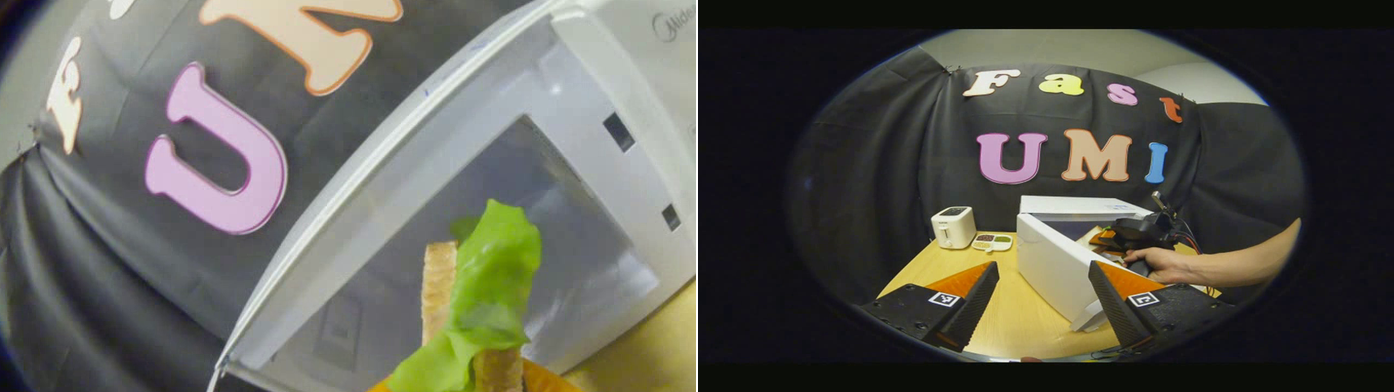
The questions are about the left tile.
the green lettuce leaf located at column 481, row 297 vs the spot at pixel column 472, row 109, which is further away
That's the spot at pixel column 472, row 109.

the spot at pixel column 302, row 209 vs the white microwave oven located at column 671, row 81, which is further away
That's the spot at pixel column 302, row 209.

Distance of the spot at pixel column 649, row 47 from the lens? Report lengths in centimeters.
7.1cm from the camera.

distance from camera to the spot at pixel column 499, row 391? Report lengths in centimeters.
7.7cm or so.

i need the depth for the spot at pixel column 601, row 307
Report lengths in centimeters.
Roughly 17.2cm from the viewpoint.

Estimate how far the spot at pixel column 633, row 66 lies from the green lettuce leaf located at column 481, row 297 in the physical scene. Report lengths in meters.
About 0.116m, straight-line.

